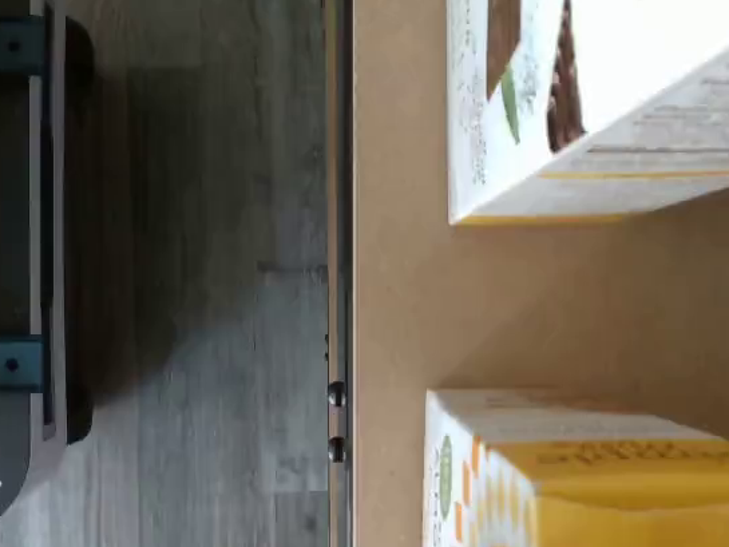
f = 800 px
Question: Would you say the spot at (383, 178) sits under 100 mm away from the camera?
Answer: No

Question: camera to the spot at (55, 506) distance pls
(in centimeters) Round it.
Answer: Roughly 94 cm

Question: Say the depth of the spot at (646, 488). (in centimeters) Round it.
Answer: Roughly 11 cm

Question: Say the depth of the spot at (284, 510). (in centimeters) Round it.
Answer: Roughly 95 cm

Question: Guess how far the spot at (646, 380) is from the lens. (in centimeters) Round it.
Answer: Roughly 25 cm

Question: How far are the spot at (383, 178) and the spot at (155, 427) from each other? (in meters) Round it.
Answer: Roughly 0.77 m

